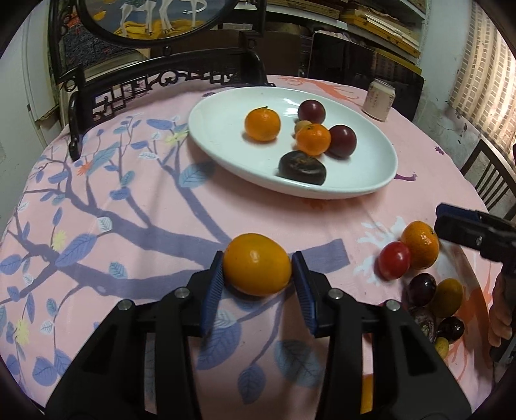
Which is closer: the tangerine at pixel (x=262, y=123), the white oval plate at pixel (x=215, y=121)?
the tangerine
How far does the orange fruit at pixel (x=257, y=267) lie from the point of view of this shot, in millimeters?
97 mm
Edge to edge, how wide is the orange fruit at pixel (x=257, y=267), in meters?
0.039 m
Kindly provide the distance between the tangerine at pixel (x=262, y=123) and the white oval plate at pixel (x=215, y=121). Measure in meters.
0.068 m
